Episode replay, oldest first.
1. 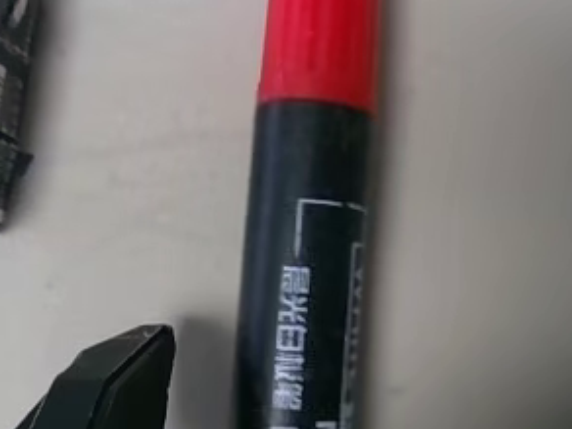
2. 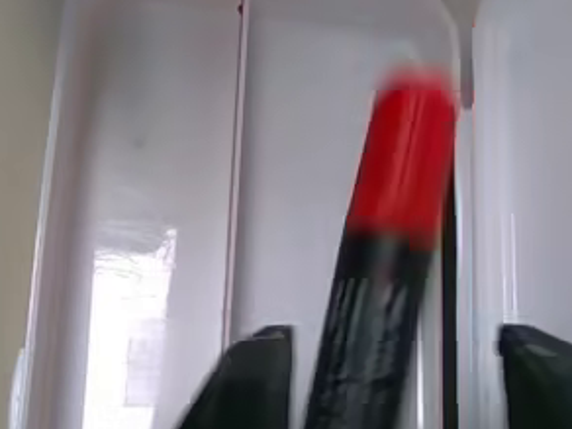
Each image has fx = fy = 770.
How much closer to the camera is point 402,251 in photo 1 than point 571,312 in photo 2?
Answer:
2 centimeters
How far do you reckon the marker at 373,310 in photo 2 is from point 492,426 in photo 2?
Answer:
4 centimeters
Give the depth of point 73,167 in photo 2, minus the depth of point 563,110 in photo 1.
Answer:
5 centimeters
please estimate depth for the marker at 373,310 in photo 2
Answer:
15 centimeters
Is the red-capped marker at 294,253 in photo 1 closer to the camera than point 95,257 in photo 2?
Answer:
yes
